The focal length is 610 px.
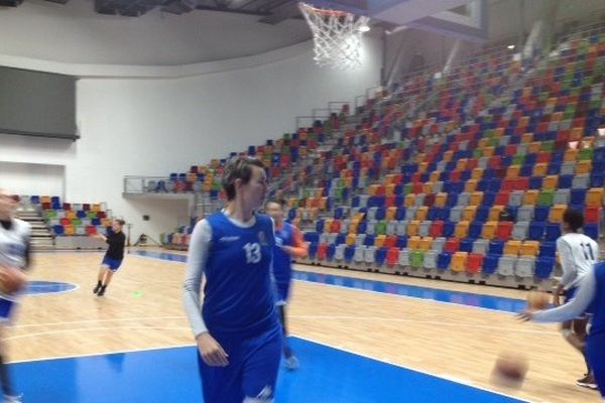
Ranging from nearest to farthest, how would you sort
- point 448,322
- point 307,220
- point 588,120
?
point 448,322, point 588,120, point 307,220

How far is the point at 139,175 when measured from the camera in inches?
1030

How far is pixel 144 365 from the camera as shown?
5.89 meters

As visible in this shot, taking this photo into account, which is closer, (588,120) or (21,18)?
(588,120)

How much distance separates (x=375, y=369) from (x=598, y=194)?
8406mm

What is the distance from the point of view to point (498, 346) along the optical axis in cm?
704

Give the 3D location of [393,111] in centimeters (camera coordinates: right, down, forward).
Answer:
(356, -352, 2369)

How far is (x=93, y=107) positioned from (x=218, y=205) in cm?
703

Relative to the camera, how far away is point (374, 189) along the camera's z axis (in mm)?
18016

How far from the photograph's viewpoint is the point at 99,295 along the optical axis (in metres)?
10.8

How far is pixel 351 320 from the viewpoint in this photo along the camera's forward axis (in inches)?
341

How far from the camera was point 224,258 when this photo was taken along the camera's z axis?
8.64ft

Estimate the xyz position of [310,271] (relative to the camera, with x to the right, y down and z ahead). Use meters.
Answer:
(0.20, 1.85, 16.00)

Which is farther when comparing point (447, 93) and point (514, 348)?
point (447, 93)

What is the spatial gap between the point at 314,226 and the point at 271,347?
52.8 feet

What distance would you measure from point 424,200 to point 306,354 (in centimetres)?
996

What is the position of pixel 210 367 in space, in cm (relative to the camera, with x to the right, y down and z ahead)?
(-41, 74, 271)

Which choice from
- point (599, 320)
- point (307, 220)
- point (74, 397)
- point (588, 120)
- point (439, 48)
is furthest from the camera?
point (439, 48)

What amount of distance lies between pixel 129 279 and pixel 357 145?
11.4 m

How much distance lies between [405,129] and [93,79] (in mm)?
13219

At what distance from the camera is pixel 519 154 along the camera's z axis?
15.6 metres

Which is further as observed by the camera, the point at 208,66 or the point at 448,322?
the point at 208,66

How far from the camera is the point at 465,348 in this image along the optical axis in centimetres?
688
